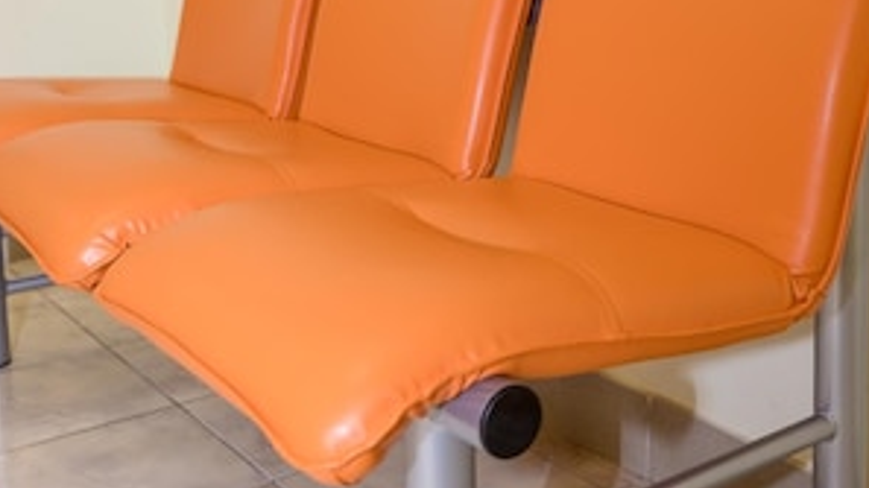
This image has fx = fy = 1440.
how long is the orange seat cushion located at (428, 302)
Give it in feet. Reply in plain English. That's around 1.7ft.
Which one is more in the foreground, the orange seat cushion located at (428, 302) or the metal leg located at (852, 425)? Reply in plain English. Closer: the orange seat cushion
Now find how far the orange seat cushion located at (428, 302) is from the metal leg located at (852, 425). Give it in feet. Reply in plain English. roughly 1.7ft
